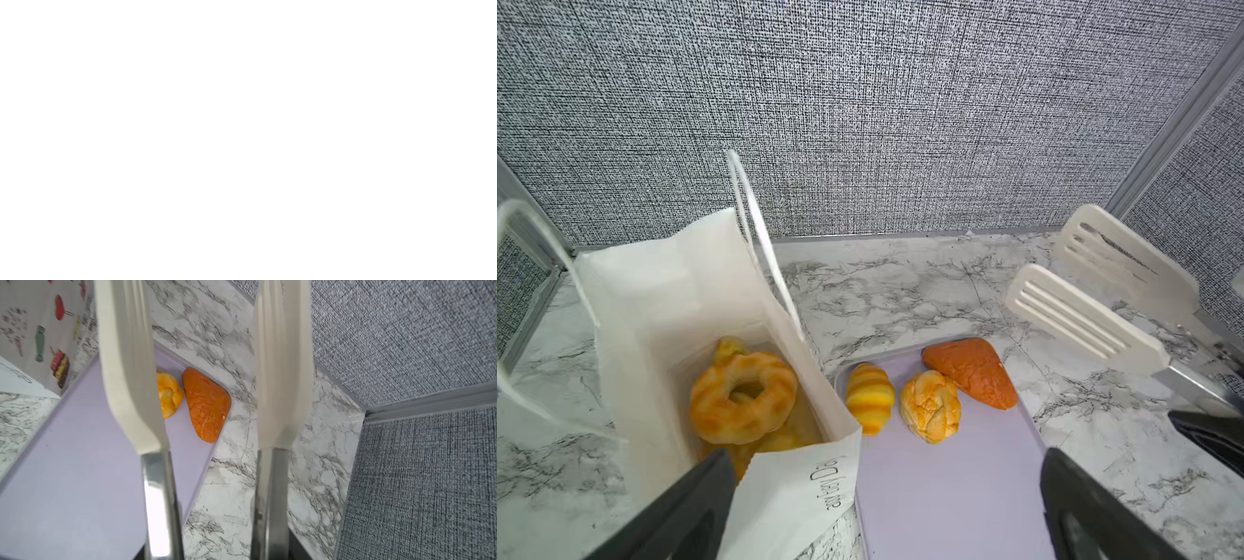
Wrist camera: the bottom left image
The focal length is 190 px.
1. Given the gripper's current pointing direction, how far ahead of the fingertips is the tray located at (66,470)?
Around 16.4cm forward.
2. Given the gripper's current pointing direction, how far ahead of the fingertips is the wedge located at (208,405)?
Around 26.3cm forward.
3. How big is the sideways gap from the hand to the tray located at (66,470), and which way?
24.3cm left, more or less.
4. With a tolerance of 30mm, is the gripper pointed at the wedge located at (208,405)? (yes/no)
No.
